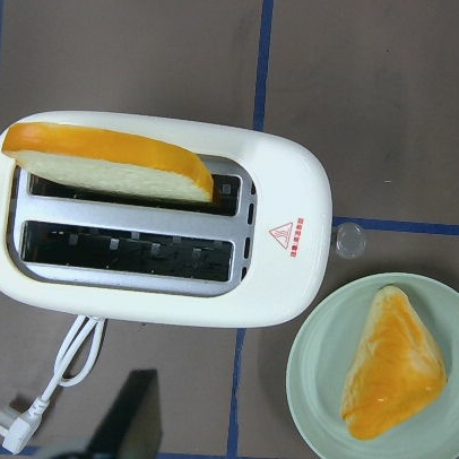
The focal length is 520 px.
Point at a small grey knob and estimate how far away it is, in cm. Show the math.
Position in the image: (349, 241)
Opposite edges: (348, 222), (348, 259)
Span in pixels = 259 - 222 = 37 px
Real span ~ 2.5 cm
Distance = focal length * real span / span in pixels = 520 * 2.5 / 37 = 35.1 cm
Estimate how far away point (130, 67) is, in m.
0.485
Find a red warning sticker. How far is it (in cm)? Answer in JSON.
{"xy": [284, 234], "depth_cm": 33.3}
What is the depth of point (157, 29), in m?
0.485
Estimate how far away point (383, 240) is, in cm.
50.8
